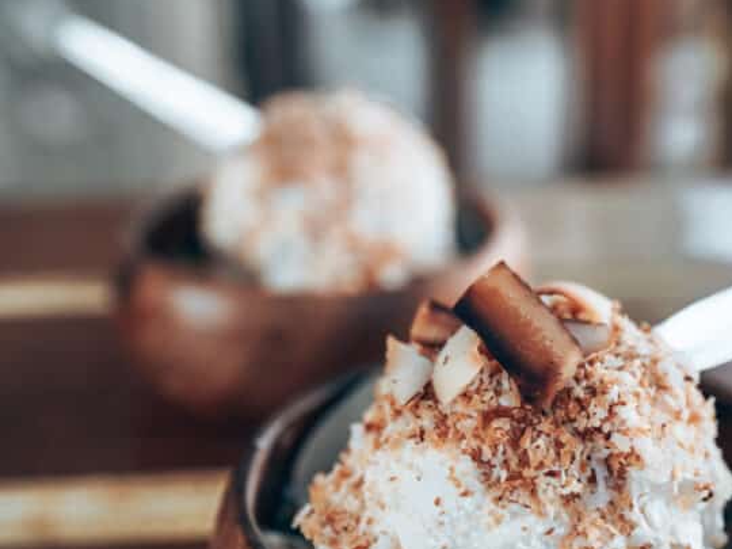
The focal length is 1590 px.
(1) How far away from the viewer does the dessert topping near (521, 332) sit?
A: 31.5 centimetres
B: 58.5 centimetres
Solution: A
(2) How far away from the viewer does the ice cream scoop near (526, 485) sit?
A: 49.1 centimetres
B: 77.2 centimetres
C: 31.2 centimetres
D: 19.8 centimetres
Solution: C
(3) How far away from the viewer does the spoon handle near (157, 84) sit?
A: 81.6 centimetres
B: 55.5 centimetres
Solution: B
